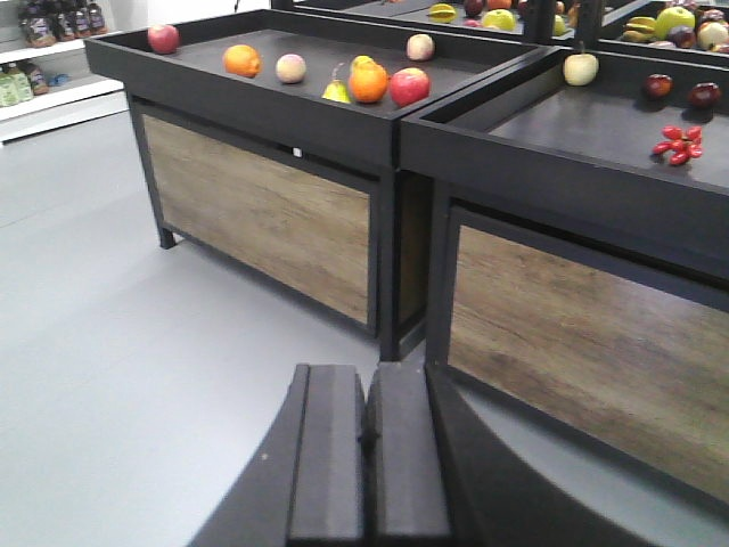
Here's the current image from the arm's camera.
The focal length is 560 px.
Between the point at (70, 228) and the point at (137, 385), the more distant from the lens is the point at (70, 228).
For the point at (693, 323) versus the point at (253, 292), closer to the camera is the point at (693, 323).
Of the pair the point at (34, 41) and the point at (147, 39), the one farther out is the point at (34, 41).
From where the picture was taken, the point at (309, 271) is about 4.9 ft away.
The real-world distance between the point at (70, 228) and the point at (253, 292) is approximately 2.7 ft.
